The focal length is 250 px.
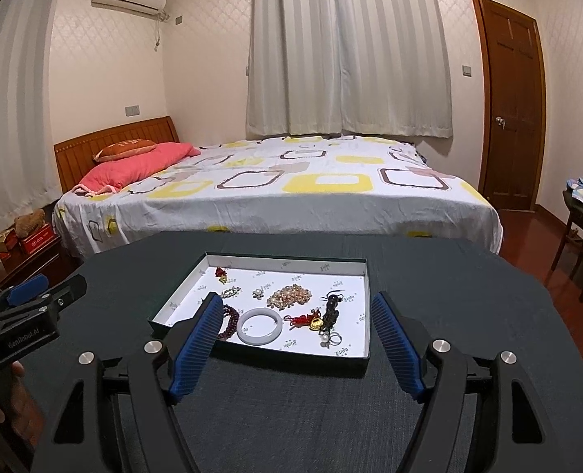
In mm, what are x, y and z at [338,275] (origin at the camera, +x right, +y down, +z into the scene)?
(85, 71, 453)

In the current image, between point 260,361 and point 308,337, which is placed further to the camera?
point 308,337

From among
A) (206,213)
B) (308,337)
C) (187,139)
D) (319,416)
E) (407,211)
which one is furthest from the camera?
(187,139)

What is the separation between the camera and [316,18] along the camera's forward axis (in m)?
1.39

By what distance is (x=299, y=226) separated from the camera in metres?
0.68

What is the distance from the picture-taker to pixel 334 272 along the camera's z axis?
1.489ft

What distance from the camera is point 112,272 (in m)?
0.53

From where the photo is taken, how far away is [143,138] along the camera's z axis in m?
1.77

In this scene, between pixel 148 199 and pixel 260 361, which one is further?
pixel 148 199

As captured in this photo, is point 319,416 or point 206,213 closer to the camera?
point 319,416

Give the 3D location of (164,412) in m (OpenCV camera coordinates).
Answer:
(-0.035, 0.048, 0.050)

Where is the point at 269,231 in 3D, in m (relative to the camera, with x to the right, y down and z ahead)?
(-0.061, -0.014, 0.699)

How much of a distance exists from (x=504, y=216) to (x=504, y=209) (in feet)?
0.54

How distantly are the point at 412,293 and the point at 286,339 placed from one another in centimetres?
23.0

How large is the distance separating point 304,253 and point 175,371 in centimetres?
50.5

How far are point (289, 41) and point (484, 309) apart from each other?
6.628ft

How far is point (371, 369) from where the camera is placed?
0.28m

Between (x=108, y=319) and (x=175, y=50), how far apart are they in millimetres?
2496

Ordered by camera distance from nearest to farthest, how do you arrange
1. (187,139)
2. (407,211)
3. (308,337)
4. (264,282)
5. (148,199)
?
(308,337), (264,282), (407,211), (148,199), (187,139)

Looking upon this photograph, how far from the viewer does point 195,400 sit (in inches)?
9.88

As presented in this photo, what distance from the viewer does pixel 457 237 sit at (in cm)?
58.2

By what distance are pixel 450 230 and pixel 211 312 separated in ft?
2.19

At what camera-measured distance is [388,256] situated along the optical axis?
513mm
